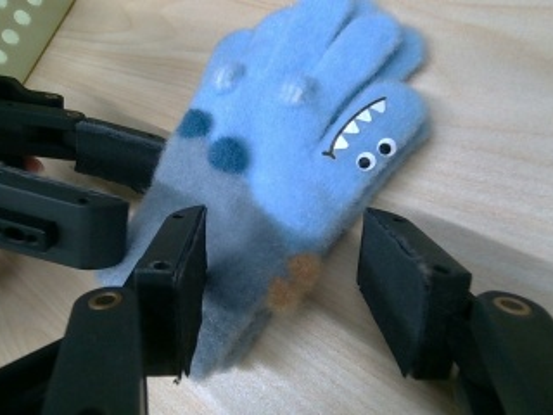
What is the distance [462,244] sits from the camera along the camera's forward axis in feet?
0.355

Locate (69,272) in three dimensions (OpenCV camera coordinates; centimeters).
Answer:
(-10.0, 3.1, 17.3)

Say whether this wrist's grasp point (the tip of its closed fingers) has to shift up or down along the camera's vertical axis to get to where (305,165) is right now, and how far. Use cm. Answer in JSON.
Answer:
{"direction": "up", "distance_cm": 2.2}

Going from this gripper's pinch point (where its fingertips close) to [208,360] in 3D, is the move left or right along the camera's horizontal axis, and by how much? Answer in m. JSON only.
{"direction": "left", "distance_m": 0.021}

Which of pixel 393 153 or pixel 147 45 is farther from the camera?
pixel 147 45

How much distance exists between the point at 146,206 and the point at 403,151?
88mm

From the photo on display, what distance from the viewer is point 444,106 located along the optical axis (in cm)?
12.2

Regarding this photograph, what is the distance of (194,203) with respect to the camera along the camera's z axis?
0.128 m

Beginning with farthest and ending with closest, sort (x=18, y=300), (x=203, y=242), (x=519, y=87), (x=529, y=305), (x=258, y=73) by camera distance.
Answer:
(x=18, y=300)
(x=258, y=73)
(x=519, y=87)
(x=203, y=242)
(x=529, y=305)

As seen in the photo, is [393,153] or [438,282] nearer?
[438,282]

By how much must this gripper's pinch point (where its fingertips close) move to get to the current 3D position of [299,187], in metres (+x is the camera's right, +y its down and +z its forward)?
(0.008, -0.015, 0.008)

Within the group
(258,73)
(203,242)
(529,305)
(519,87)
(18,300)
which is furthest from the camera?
(18,300)

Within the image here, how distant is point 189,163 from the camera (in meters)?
0.131

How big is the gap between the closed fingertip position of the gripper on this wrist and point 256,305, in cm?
2.2

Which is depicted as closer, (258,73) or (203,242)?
(203,242)

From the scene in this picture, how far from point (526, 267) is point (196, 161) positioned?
0.102m

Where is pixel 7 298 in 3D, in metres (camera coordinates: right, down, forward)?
(-0.143, 0.049, 0.188)

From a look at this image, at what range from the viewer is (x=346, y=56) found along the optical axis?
126 mm

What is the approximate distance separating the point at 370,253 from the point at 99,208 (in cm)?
7.3

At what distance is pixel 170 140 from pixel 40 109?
60 mm

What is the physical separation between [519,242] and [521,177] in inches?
0.72

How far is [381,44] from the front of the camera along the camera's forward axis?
12.6cm

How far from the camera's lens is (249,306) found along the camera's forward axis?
0.114 m

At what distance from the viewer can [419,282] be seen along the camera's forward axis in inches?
2.81

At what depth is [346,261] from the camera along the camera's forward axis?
0.120 m

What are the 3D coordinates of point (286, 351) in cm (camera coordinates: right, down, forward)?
(0.3, 4.6, 12.0)

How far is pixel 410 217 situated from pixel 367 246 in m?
0.030
